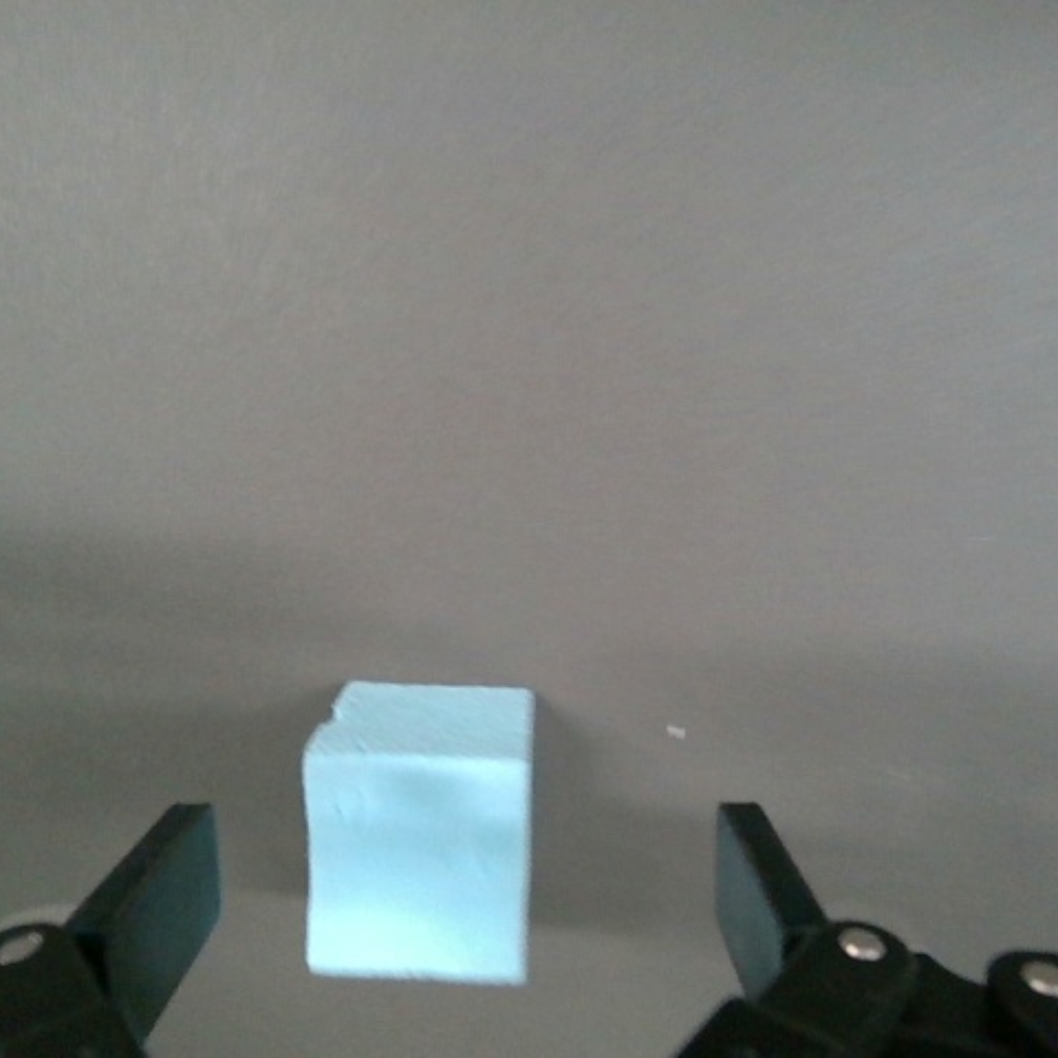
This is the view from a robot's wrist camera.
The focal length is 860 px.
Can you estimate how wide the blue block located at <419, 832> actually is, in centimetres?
5.7 cm
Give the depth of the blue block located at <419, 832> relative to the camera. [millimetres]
218 mm
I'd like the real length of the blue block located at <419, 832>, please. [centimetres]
8.2 cm
